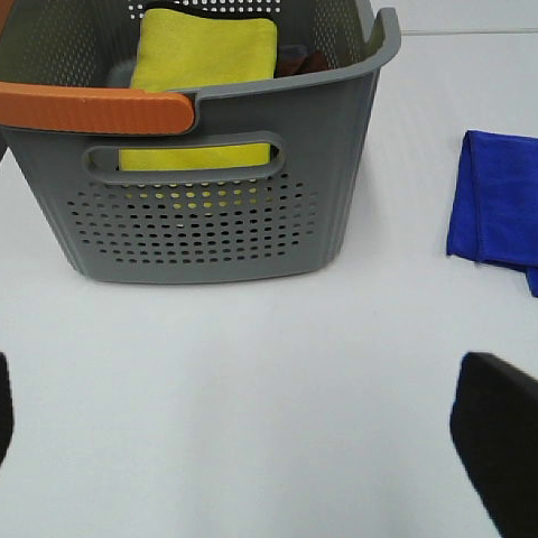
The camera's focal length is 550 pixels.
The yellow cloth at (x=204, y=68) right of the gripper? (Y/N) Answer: N.
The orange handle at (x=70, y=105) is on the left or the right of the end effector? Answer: I'm going with left.
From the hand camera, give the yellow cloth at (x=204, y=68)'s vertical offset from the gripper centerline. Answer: You need 43 millimeters up.
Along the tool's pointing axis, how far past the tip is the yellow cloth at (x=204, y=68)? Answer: Approx. 423 millimeters.
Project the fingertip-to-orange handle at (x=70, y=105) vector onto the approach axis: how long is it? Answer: The orange handle at (x=70, y=105): 185 millimeters.
